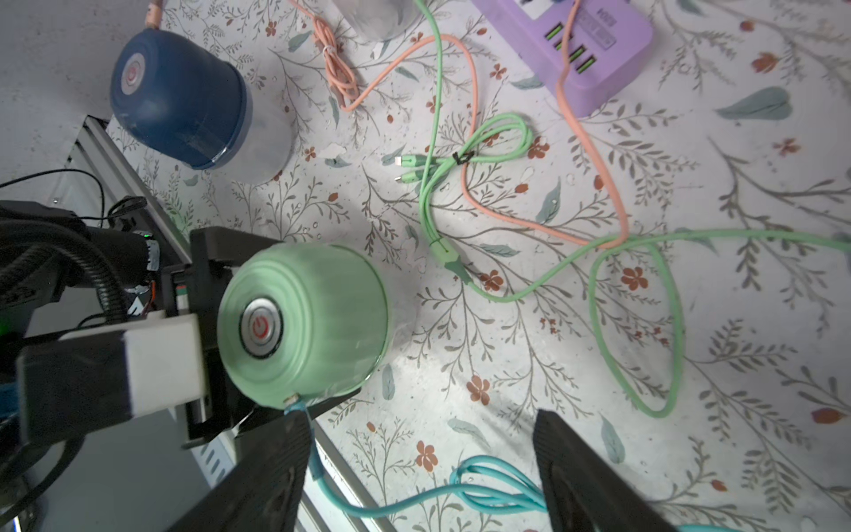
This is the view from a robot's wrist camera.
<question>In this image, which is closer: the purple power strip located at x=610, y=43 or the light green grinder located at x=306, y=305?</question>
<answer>In this photo, of the purple power strip located at x=610, y=43 and the light green grinder located at x=306, y=305, the one closer to the camera is the light green grinder.</answer>
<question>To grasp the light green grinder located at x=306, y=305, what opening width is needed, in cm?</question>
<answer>The width of the light green grinder located at x=306, y=305 is 8.6 centimeters.</answer>
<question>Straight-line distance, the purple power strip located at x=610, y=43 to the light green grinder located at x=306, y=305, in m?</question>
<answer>The distance of the purple power strip located at x=610, y=43 from the light green grinder located at x=306, y=305 is about 0.222 meters.</answer>
